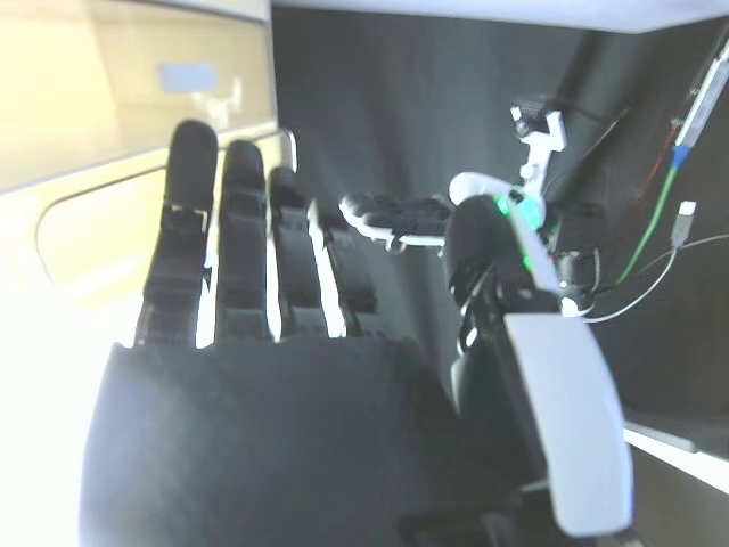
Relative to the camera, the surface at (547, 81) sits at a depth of 28.2 in.
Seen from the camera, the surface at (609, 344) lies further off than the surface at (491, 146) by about 7.4 in.
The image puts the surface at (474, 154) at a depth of 32.7 in.
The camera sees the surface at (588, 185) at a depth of 31.5 in.
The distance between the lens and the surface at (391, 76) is 31.0 in.
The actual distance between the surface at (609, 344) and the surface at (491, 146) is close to 25.7 in.
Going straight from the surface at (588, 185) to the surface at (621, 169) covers 2.8 in.
